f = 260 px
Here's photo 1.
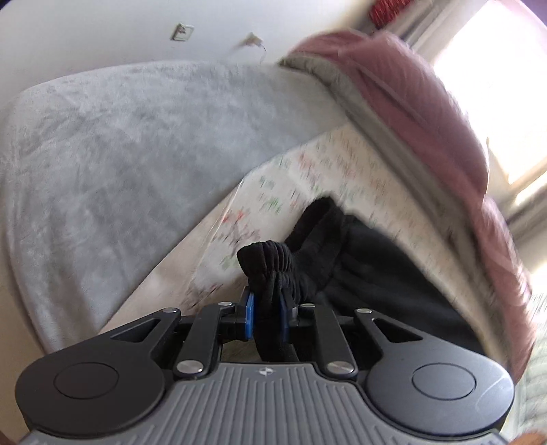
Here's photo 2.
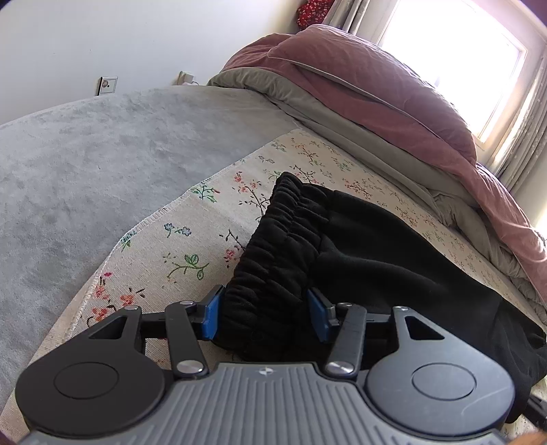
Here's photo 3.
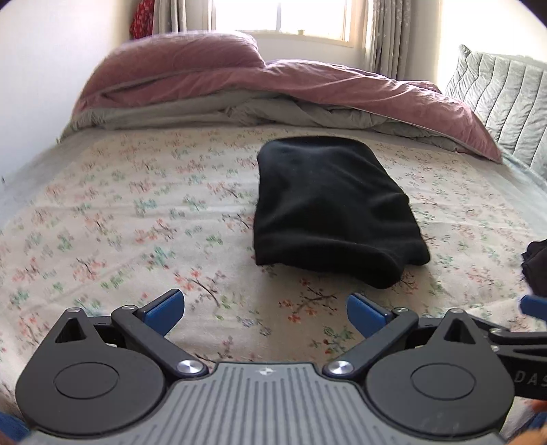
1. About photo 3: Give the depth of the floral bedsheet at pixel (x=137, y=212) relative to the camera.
Depth: 0.336 meters.
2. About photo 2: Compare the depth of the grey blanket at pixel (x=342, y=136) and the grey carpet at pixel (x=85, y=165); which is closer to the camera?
The nearer one is the grey carpet.
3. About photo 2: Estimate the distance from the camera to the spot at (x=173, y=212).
Somewhere near 0.205 meters.
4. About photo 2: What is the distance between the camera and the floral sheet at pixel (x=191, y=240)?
Looks like 0.194 meters.
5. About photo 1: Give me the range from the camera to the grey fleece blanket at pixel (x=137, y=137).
0.237 meters, roughly.
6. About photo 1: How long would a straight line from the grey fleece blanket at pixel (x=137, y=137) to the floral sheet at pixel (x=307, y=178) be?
Just about 0.257 meters.
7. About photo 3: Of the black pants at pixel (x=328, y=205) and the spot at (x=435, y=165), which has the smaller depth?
Looks like the black pants at pixel (x=328, y=205).
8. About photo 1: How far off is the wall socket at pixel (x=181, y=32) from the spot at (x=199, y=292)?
It comes to 1.120 meters.
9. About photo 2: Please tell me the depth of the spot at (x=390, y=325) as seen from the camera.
Estimated at 0.083 meters.
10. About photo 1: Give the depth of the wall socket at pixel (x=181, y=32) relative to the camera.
Roughly 0.788 meters from the viewpoint.
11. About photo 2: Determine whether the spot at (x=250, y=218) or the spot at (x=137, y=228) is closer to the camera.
The spot at (x=137, y=228), I think.
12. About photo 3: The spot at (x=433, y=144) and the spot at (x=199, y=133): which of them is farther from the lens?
Farther: the spot at (x=433, y=144)
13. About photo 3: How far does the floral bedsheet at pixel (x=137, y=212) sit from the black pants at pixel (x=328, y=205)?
Around 0.264 meters.
